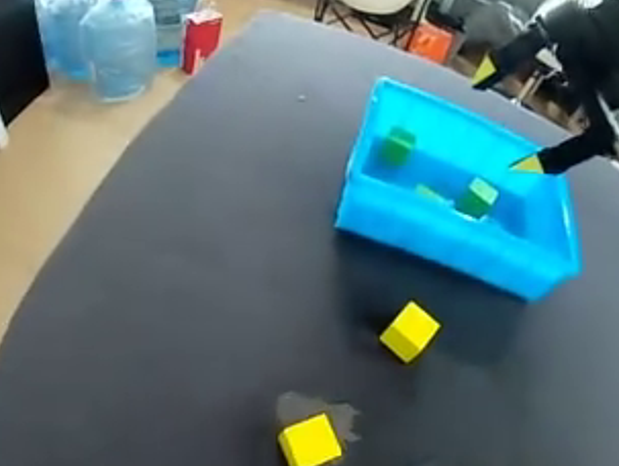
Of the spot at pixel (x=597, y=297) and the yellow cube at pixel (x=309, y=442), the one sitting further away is the spot at pixel (x=597, y=297).
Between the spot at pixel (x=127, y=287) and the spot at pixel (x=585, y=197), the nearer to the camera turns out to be the spot at pixel (x=127, y=287).
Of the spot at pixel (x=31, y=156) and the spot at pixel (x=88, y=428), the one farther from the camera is the spot at pixel (x=31, y=156).
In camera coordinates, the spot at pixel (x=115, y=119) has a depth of 1492mm.
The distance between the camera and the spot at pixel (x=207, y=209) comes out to 379mm.
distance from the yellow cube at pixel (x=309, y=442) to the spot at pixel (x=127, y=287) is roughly 185mm
